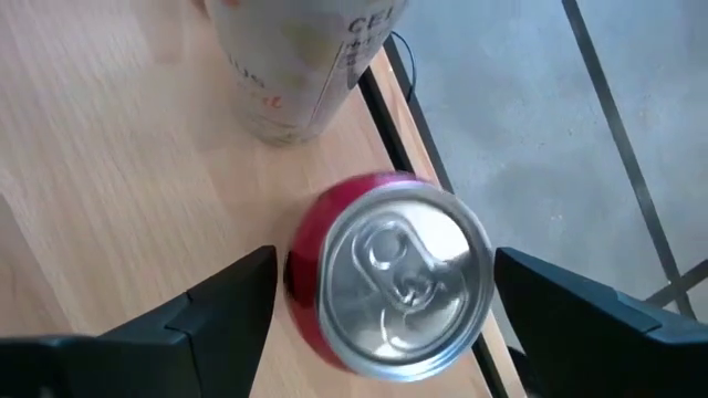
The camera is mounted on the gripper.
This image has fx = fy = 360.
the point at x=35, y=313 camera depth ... 182 mm.
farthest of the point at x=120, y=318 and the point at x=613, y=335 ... The point at x=120, y=318.
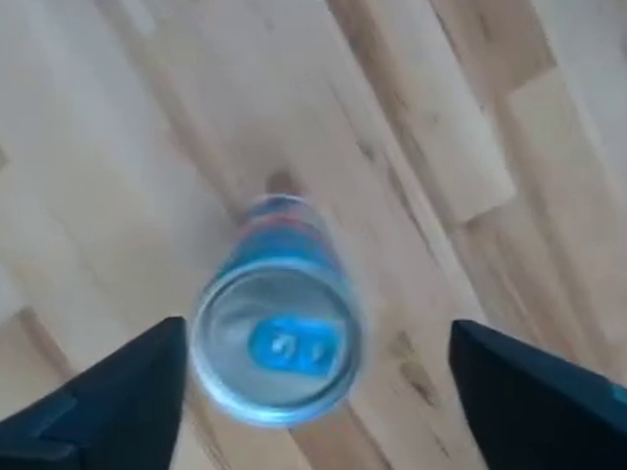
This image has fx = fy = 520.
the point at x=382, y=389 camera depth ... 301 mm.
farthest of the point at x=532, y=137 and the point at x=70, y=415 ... The point at x=532, y=137.
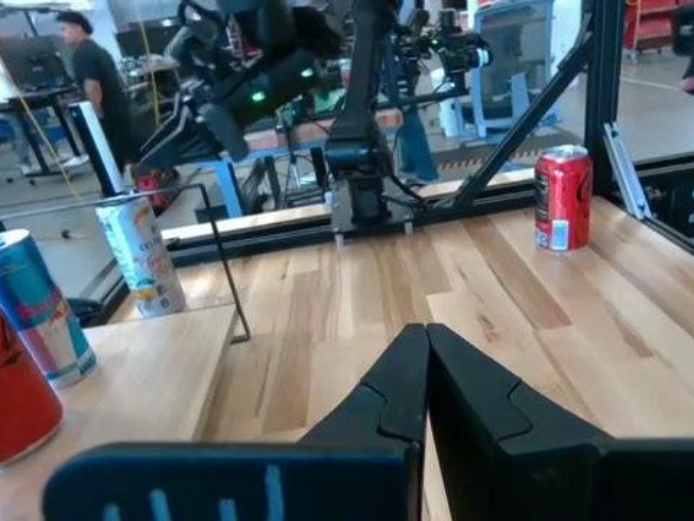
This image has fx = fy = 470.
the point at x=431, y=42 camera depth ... 1789 mm.
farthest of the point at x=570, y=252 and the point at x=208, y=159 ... The point at x=570, y=252.
